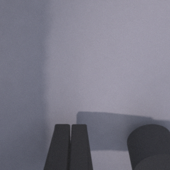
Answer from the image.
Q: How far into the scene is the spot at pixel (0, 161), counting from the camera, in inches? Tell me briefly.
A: Relative to the camera, the spot at pixel (0, 161) sits at a depth of 3.6 inches.
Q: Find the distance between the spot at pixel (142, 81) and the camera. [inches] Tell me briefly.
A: The spot at pixel (142, 81) is at a depth of 3.8 inches.
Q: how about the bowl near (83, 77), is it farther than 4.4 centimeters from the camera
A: yes
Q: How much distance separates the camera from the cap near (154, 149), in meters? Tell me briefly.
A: The cap near (154, 149) is at a depth of 0.093 meters.
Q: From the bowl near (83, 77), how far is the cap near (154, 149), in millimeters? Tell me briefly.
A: Measured in 3D, the distance from the bowl near (83, 77) to the cap near (154, 149) is 48 millimeters.
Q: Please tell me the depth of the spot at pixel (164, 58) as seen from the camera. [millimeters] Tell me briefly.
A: The spot at pixel (164, 58) sits 91 millimeters from the camera.
